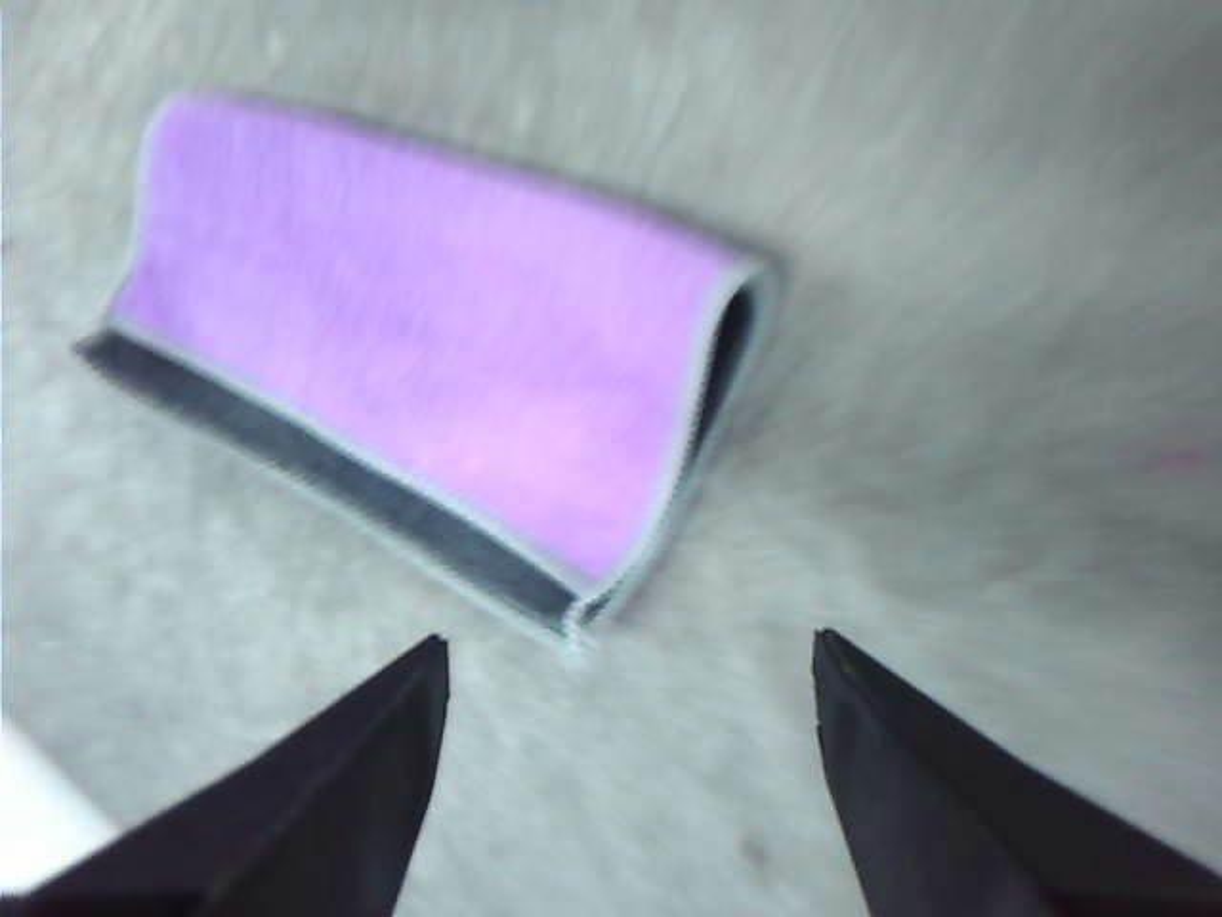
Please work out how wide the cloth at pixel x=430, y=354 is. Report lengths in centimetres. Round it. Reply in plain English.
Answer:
The breadth of the cloth at pixel x=430, y=354 is about 12 centimetres.
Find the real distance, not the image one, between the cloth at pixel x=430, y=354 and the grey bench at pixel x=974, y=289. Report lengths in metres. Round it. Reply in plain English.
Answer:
The grey bench at pixel x=974, y=289 lies at a distance from the cloth at pixel x=430, y=354 of about 0.16 metres.
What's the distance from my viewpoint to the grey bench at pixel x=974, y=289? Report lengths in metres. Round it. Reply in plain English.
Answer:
The grey bench at pixel x=974, y=289 has a depth from the camera of 0.21 metres.
